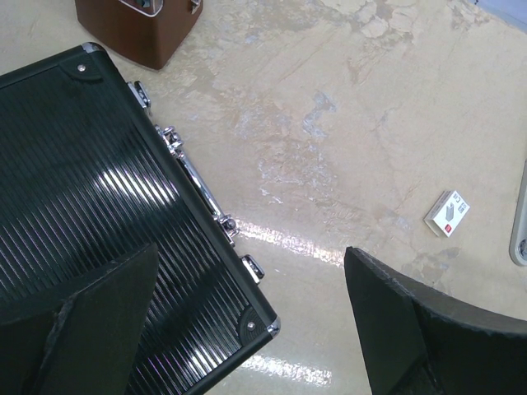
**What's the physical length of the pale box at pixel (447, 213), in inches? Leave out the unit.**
2.2

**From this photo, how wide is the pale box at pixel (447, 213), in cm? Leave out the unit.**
3.5

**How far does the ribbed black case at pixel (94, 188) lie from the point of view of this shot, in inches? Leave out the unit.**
9.7

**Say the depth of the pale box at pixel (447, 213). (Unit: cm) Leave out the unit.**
38.6

